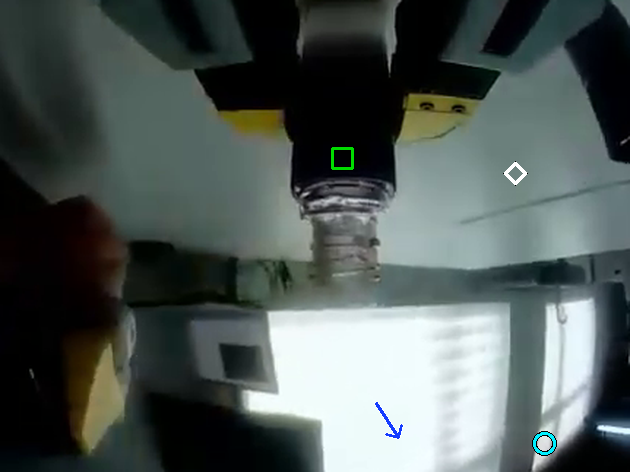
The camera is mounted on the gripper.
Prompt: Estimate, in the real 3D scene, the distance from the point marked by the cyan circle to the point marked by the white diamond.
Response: My estimate is 3.32 m.

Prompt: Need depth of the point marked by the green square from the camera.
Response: 0.09 m.

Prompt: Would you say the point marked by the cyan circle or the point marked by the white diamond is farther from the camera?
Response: The point marked by the cyan circle is further.

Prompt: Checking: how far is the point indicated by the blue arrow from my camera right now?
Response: Its depth is about 1.34 m.

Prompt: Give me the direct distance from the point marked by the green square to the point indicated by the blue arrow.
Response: Roughly 1.70 m in a straight line.

